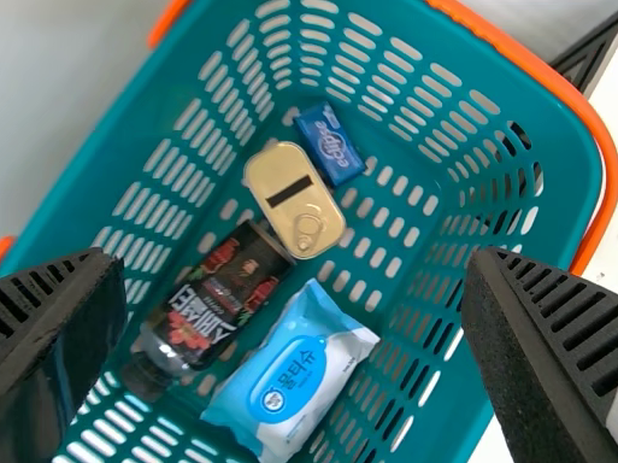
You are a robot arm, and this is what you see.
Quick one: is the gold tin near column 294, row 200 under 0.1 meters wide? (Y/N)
Y.

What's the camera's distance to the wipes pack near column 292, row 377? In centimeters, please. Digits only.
38.3

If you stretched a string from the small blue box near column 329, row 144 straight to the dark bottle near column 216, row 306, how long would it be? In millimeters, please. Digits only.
178

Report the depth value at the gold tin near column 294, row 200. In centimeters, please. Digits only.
40.5

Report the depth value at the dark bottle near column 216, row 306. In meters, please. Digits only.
0.370

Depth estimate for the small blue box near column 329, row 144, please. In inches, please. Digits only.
17.2

